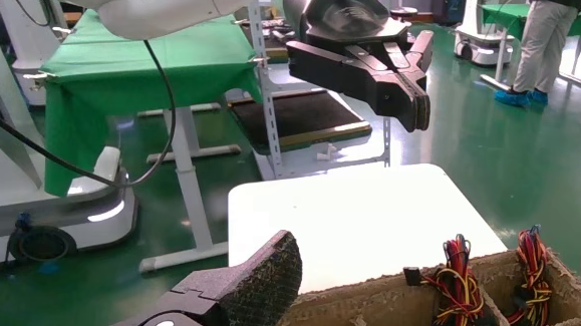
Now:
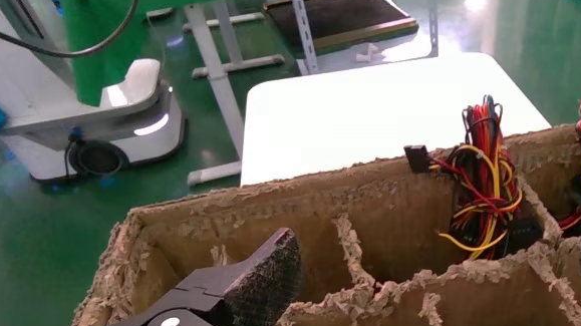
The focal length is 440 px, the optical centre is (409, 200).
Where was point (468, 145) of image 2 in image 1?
[448, 269]
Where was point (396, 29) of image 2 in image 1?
[353, 131]
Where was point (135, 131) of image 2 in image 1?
[89, 218]
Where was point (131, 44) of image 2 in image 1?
[98, 134]
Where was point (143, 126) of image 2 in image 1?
[98, 213]
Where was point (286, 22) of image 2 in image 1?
[249, 119]
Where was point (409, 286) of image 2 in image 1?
out of view
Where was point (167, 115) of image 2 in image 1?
[122, 202]
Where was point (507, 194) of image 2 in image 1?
[473, 300]
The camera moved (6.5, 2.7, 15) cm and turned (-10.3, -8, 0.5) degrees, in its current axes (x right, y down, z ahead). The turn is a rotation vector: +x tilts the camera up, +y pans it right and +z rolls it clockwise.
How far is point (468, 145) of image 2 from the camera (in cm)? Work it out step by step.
In image 1: (448, 269)
Lens distortion: small
With the camera's turn undone = (448, 269) rotated by (10.3, 8, -0.5) degrees = (511, 189)
Disparity in y = 189 - 145 = 44 px
Pixels from centre = 189 - 200 = -11 px
Depth = (focal length * move down - pixels from centre * move ahead) / disparity = (440 * 2.7 - (-11) * 15) / 44 = (1188 - (-165)) / 44 = 1353 / 44 = 30.8 cm
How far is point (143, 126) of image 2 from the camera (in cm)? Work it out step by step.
In image 1: (98, 213)
Lens distortion: small
With the camera's turn undone = (98, 213) rotated by (10.3, 8, -0.5) degrees = (180, 138)
Disparity in x = 180 - 143 = 37 px
Pixels from centre = 180 - 409 = -229 px
Depth = (focal length * move right - pixels from centre * move ahead) / disparity = (440 * 6.5 - (-229) * 15) / 37 = (2860 - (-3435)) / 37 = 6295 / 37 = 170.1 cm
